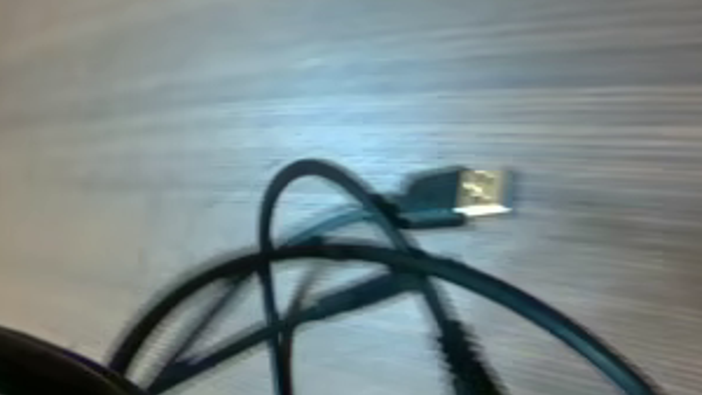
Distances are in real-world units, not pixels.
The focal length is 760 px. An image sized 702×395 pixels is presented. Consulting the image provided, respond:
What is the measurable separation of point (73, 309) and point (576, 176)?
27.7cm

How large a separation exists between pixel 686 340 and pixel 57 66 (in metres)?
0.374

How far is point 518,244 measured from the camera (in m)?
0.273

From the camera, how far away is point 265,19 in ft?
1.169

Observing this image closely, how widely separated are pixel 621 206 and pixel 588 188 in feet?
0.039

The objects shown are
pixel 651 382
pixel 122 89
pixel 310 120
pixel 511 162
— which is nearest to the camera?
pixel 651 382

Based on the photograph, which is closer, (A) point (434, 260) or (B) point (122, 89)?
(A) point (434, 260)

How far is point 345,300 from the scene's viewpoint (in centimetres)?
30.9

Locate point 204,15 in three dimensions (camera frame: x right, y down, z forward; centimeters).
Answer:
(-7.6, -9.4, 38.3)

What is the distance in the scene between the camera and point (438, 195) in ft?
0.960

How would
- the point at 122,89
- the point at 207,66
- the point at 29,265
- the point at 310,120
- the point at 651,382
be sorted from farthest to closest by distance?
1. the point at 29,265
2. the point at 122,89
3. the point at 207,66
4. the point at 310,120
5. the point at 651,382

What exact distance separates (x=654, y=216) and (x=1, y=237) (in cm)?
38.3

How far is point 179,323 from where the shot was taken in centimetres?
35.9

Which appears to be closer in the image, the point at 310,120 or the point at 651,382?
the point at 651,382

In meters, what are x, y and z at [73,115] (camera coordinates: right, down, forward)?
(-0.167, -0.049, 0.437)

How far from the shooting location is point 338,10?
1.093ft

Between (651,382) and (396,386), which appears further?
(396,386)

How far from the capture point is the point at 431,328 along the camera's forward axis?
0.939 ft

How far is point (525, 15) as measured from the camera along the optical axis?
0.932 ft

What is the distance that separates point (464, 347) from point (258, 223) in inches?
4.31

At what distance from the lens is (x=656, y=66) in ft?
0.844

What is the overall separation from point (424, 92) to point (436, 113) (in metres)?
0.011

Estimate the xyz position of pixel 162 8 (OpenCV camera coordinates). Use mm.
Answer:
(-103, -104, 402)
